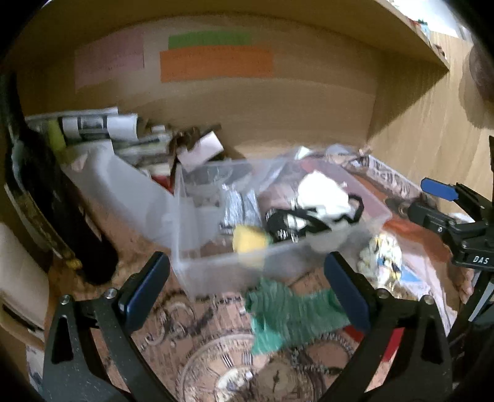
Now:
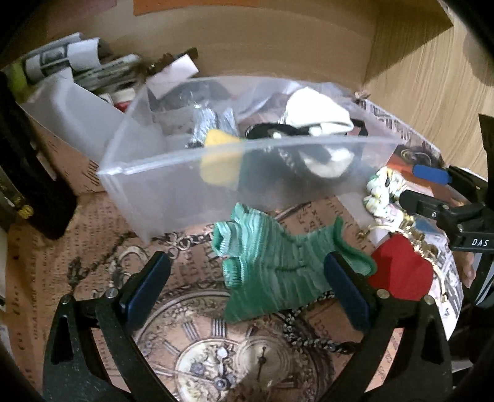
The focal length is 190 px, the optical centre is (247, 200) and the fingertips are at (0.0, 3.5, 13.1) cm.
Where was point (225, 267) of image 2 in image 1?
[254, 320]
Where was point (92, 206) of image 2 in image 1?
[136, 265]
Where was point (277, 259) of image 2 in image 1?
[288, 315]
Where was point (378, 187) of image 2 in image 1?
[368, 255]
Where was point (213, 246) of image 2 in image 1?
[244, 306]
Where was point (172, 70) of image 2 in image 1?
[201, 148]
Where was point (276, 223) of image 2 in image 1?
[288, 291]
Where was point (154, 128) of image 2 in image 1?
[189, 203]
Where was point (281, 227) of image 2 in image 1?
[292, 294]
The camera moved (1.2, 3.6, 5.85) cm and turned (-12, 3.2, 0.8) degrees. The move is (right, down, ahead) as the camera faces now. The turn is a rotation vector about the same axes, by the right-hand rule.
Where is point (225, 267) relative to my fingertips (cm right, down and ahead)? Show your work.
Match in image 1: (254, 320)
Lens distortion: too large to triangulate
Estimated depth ≈ 11.2 cm
Right of the camera ≈ -1.3 cm
Down from the camera ≈ 4.2 cm
From the fingertips = (right, down, depth) - fingertips = (-1.3, 4.2, 11.2) - (0.0, 3.5, 13.1) = (-1.3, 0.7, -1.9) cm
Would the fingertips close on that exact spot? yes
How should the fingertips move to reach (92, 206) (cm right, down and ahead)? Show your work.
Match in image 1: (136, 265)
Lens distortion: too large to triangulate
Estimated depth ≈ 15.3 cm
Right of the camera ≈ -16.5 cm
Down from the camera ≈ 0.7 cm
From the fingertips = (right, down, depth) - fingertips = (-16.5, 0.7, 15.3) - (0.0, 3.5, 13.1) = (-16.5, -2.8, 2.2) cm
Would the fingertips close on that exact spot? no
